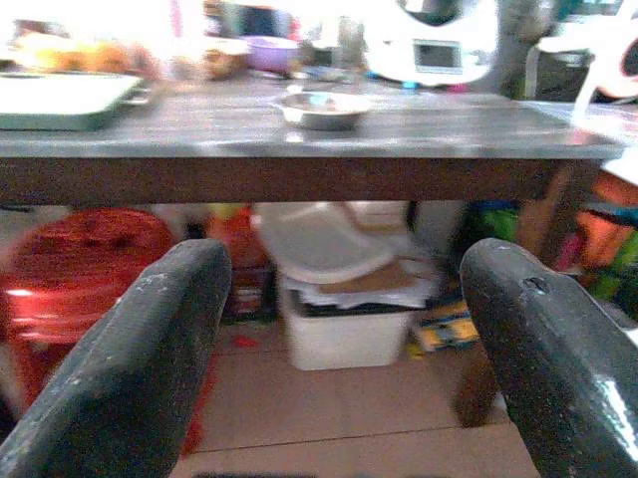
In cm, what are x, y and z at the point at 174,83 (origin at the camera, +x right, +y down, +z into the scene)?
(-26.4, -27.7, 71.9)

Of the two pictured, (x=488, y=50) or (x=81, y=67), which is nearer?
(x=81, y=67)

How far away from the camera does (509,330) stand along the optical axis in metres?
0.08

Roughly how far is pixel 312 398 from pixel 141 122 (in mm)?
754

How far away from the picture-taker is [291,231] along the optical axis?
3.622ft

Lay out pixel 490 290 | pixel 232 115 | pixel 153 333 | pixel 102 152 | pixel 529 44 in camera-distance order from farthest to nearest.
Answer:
pixel 529 44
pixel 232 115
pixel 102 152
pixel 490 290
pixel 153 333

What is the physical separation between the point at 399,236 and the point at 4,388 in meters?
0.95

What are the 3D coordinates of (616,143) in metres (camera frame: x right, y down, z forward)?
(0.429, -0.137, 0.583)

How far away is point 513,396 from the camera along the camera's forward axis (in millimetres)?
76

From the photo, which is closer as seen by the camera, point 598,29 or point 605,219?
point 598,29

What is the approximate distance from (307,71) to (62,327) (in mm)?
698

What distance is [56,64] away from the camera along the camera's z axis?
71.7 cm

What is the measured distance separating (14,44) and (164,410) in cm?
118.3

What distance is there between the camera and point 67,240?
0.77m

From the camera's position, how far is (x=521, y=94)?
1.00 metres

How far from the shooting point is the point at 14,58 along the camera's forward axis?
0.77m

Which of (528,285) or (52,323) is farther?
(52,323)

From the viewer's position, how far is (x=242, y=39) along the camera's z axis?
0.93m

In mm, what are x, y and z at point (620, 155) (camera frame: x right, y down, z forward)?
(428, -118, 575)

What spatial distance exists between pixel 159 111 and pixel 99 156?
0.16 metres

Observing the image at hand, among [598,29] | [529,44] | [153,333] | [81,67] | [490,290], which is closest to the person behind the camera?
[153,333]

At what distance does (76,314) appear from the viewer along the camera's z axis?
65.2 centimetres

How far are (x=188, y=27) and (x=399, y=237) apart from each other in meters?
0.73
